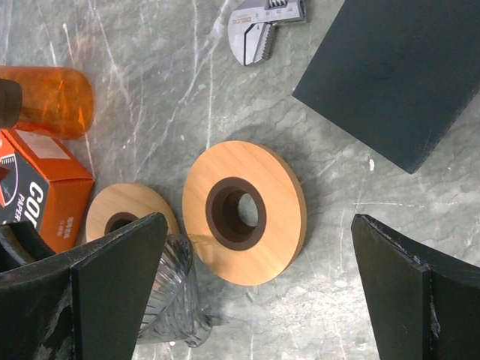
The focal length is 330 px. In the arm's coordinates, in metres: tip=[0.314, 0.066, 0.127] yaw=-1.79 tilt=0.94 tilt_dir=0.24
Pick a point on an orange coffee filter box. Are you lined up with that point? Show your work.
Orange coffee filter box: pixel (41, 195)
Where the gripper would land if it went straight down: (344, 195)
Error right in the picture ≈ -0.339 m
Error up in the picture ≈ -0.012 m
Picture right, in the arm's axes = (cos(yaw), sin(yaw)) = (cos(-1.79), sin(-1.79)) = (-0.217, -0.976)
Picture up, in the arm's axes = (-sin(yaw), cos(yaw)) = (0.976, -0.217)
Move = error right × picture right + error up × picture up = -0.339 × (-0.217, -0.976) + (-0.012) × (0.976, -0.217) = (0.062, 0.333) m
Goal = tip + move = (0.314, 0.066) + (0.062, 0.333) = (0.376, 0.399) m
Length of the move = √(0.062² + 0.333²) = 0.339 m
Lined up (within 0.02 m)? 0.339 ≥ 0.02, so no
